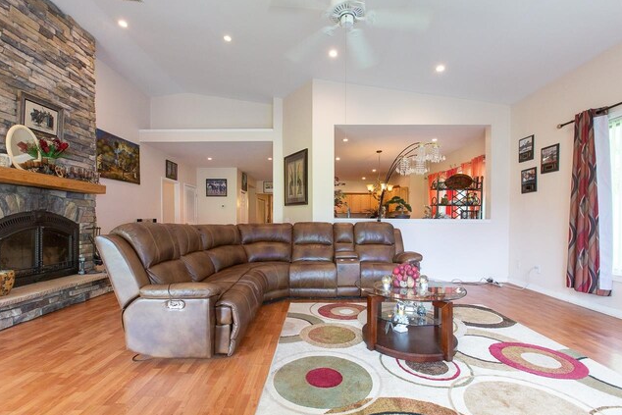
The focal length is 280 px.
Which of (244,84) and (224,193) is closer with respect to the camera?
(244,84)

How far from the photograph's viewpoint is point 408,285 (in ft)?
7.67

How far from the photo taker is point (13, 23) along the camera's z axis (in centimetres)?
306

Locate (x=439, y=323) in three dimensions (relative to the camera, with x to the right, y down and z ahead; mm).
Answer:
(1120, 1013, 2430)

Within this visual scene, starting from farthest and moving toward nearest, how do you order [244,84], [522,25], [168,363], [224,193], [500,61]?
[224,193] > [244,84] > [500,61] > [522,25] > [168,363]

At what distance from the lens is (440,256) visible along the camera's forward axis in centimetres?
476

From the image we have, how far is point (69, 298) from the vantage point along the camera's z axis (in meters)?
3.32

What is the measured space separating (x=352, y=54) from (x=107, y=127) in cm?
429

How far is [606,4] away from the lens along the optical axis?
97.8 inches

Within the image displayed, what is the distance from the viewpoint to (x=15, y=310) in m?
2.70

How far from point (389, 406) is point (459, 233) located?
3880 mm

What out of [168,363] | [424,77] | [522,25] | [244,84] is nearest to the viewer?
[168,363]

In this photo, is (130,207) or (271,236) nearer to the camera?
(271,236)

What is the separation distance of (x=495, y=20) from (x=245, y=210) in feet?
27.3

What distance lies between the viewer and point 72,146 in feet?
12.5

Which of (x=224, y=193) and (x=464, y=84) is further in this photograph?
(x=224, y=193)

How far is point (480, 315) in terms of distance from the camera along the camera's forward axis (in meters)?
3.03

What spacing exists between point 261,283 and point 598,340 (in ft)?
10.2

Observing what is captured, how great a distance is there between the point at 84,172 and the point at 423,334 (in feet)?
15.0

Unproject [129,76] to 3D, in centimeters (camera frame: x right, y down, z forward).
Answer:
(-343, -249, 524)

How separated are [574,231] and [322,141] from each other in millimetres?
3605

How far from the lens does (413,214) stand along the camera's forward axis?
8.72 metres

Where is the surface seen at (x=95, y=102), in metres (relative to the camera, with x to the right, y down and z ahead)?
(-3.51, -1.71, 4.51)
